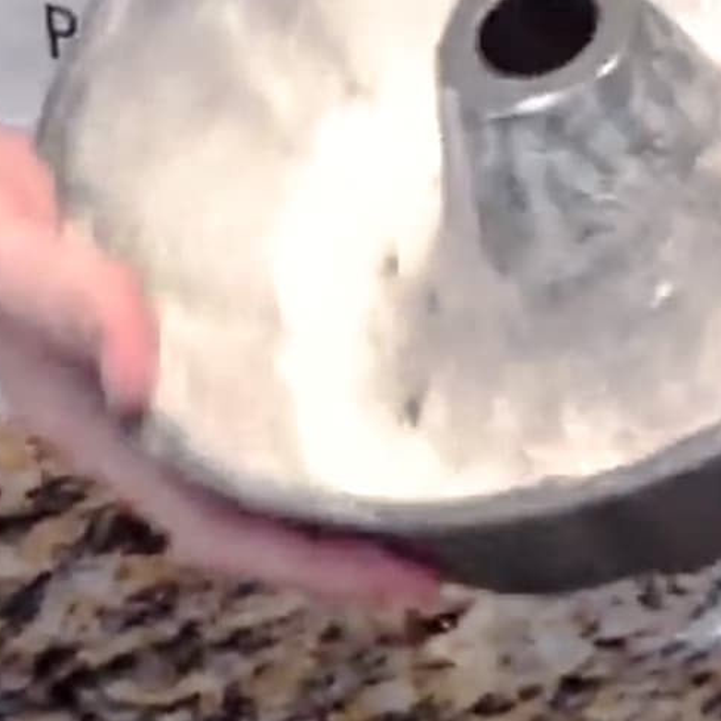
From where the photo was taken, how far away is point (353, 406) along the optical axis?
0.55 m

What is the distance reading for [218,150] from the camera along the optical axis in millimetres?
582

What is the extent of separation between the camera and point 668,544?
1.57 feet

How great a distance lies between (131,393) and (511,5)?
11 cm

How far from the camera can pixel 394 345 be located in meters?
0.56

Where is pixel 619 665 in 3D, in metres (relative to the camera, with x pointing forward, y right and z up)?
(0.63, 0.06, -0.07)

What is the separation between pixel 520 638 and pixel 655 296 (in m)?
0.13

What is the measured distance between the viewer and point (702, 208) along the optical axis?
0.54 metres

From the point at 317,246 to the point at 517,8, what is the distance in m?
0.07

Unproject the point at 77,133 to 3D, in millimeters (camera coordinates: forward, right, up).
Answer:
(566, -57, 46)

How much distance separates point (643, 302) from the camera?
54 centimetres

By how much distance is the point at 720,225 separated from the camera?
538 mm

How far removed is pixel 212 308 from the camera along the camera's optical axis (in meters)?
0.57

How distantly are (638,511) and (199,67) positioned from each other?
0.17 metres

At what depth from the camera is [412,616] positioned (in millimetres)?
653

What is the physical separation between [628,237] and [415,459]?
0.06 meters

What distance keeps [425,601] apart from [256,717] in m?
0.06

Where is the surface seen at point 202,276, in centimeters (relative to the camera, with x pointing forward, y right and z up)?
(57, -3, 2)

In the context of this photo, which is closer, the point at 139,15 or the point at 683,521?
the point at 683,521
